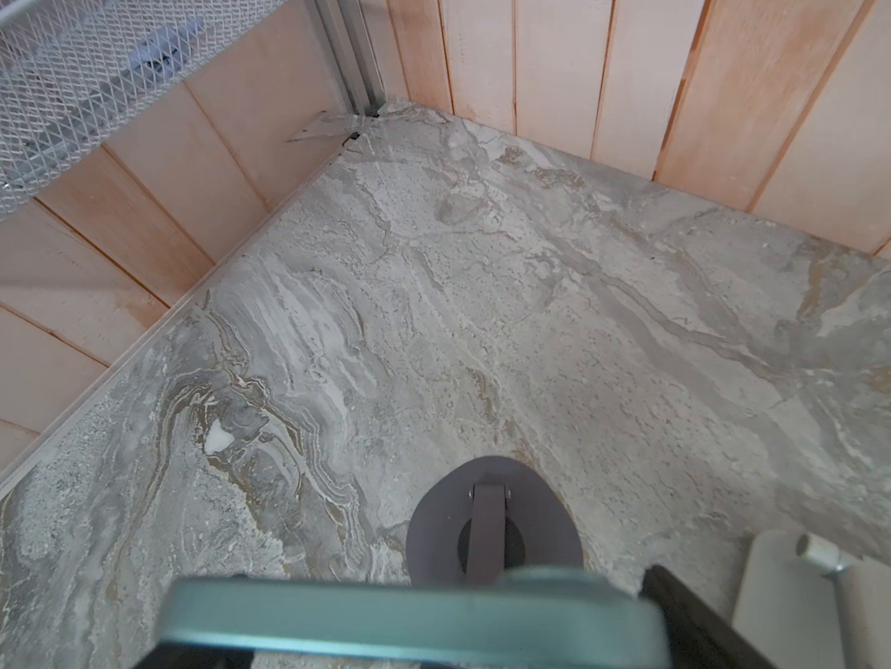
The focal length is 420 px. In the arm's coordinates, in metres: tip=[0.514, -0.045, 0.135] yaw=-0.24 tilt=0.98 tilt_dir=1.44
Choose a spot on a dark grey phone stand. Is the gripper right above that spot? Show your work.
Dark grey phone stand: pixel (443, 519)
Spot straight below the gripper: (442, 597)
Gap right in the image ~ -0.019 m
Gap up in the image ~ 0.036 m
Image right, in the arm's axes = (cos(yaw), sin(yaw)) = (cos(-0.24), sin(-0.24)) = (0.971, -0.238)
Image up, in the arm's axes = (-sin(yaw), cos(yaw)) = (0.238, 0.971)
Move = gap right * image right + gap up * image up = -0.019 * (0.971, -0.238) + 0.036 * (0.238, 0.971) = (-0.010, 0.039) m
New position = tip + move = (0.514, -0.045) + (-0.010, 0.039) = (0.504, -0.006) m
Distance to move = sqrt((-0.010)**2 + 0.039**2) = 0.040 m
Lined up (within 0.02 m)? 0.040 >= 0.02, so no
